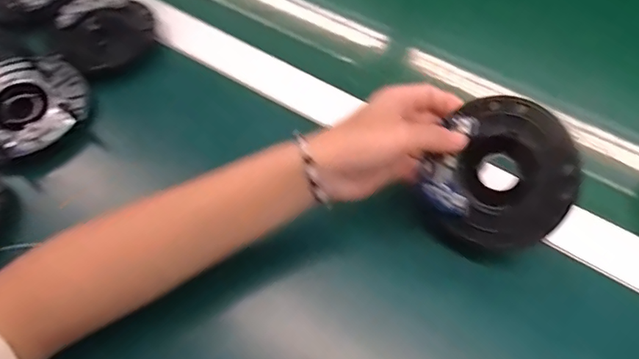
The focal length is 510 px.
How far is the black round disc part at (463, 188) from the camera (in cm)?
35.0
